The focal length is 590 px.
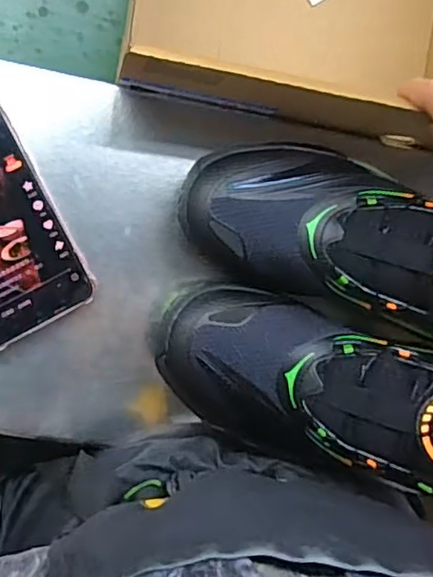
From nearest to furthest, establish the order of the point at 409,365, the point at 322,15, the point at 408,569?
the point at 408,569 < the point at 409,365 < the point at 322,15

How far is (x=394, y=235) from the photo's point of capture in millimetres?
331

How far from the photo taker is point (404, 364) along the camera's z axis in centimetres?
34.1

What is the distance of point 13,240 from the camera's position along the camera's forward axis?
35.8cm

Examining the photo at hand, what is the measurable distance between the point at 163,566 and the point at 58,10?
0.351 meters

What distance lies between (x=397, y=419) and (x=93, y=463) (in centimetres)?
18.1

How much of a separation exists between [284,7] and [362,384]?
0.276 metres

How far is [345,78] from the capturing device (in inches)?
17.31

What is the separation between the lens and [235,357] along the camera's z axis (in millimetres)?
346

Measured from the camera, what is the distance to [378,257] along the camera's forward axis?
33.3cm

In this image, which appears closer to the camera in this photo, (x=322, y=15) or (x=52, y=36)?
(x=52, y=36)

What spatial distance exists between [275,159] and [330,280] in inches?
3.18

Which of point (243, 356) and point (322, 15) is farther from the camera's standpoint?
point (322, 15)

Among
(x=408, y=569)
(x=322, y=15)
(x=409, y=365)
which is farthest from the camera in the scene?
(x=322, y=15)

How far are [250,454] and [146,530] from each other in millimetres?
148

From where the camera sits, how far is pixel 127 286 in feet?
1.275

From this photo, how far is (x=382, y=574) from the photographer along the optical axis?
22.9cm

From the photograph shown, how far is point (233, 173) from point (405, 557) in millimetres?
208

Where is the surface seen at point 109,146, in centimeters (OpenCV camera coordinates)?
(-7.1, -9.4, 37.9)

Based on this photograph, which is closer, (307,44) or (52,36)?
(52,36)

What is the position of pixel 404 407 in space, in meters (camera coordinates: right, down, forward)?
(0.098, 0.061, 0.331)

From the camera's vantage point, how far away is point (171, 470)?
1.230 feet

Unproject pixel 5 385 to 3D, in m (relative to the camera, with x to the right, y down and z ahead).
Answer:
(-0.136, 0.061, 0.380)
